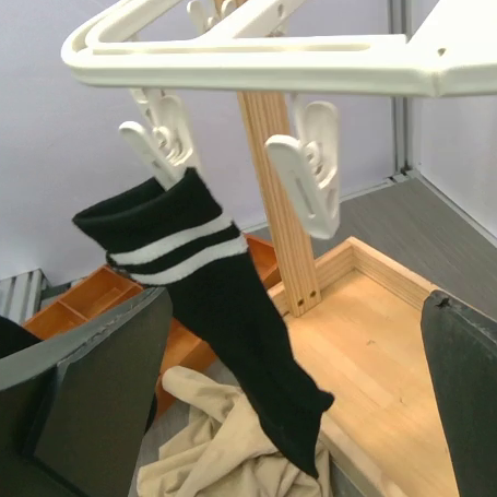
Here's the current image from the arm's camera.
To line the gripper up with the sock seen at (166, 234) along the image's horizontal axis, should it move left or right?
Left.
State whether the white clip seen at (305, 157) lies to the right or left of the sock as seen in the image.
Right.
To get the white clip to the sock, which way does it have to go in the frame: down or up?
Down.
